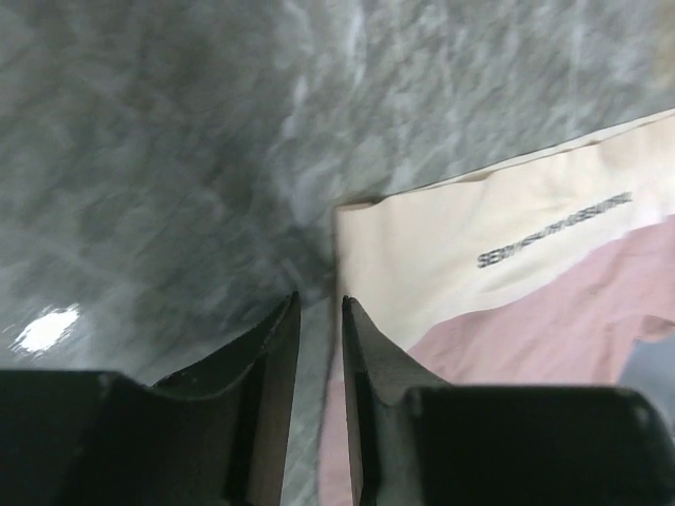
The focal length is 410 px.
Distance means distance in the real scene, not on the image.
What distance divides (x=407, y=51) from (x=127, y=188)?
0.316 feet

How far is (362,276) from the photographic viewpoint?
0.534ft

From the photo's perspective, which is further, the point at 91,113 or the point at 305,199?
the point at 305,199

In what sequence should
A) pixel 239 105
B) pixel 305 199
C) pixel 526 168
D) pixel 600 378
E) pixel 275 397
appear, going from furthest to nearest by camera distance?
1. pixel 600 378
2. pixel 526 168
3. pixel 305 199
4. pixel 239 105
5. pixel 275 397

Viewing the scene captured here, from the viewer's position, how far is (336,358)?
17.7 cm

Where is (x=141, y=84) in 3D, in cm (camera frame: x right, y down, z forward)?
(-4.8, -4.2, 10.0)

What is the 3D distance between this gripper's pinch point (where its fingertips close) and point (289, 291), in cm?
1.2

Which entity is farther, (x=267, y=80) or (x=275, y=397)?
(x=267, y=80)

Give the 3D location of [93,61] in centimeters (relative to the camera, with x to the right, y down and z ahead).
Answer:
(-5.6, -4.4, 9.4)

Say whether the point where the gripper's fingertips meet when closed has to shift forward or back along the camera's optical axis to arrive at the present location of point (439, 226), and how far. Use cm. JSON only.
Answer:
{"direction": "forward", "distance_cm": 2.4}

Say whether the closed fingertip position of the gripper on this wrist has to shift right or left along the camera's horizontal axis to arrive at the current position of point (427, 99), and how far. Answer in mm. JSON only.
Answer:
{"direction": "right", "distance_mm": 38}

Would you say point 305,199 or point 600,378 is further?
point 600,378

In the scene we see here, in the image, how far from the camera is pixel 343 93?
129 millimetres

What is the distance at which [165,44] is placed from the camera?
0.10 meters

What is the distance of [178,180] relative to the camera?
0.374ft

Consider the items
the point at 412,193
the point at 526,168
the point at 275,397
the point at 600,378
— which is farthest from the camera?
the point at 600,378

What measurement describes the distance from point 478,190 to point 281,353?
0.12 metres

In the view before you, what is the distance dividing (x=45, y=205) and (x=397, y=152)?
10.8 cm

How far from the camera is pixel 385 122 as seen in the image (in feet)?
0.46

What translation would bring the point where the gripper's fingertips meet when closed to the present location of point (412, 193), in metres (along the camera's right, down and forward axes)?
(0.035, -0.042, 0.009)

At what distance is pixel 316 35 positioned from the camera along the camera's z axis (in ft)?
0.39

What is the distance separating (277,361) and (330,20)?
9.5cm

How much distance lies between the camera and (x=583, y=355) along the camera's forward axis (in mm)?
326

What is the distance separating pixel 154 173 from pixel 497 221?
14.8 cm

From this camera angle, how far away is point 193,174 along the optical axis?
0.379 feet

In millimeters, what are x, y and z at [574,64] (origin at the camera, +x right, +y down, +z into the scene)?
(105, -84, 179)

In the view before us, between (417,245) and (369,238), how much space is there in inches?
1.01
